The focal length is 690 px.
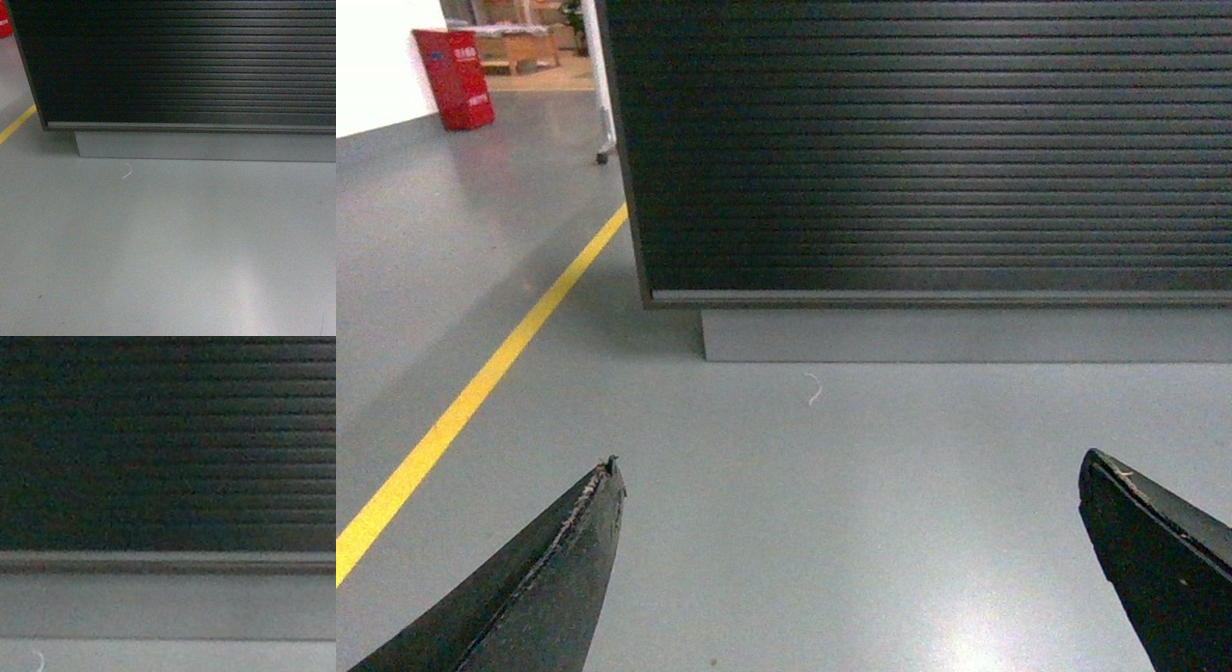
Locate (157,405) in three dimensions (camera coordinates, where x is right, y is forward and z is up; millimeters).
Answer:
(-9, 946, 125)

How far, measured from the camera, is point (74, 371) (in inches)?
37.38

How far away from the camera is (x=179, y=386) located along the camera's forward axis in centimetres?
93.3

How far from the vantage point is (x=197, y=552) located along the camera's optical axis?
1006mm

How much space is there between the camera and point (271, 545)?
985 mm

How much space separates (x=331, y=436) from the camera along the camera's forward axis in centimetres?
92.1

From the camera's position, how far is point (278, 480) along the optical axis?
0.952m

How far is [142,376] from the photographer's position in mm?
937

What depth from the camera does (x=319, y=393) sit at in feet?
2.975

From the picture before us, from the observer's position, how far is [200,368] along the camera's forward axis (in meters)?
0.920
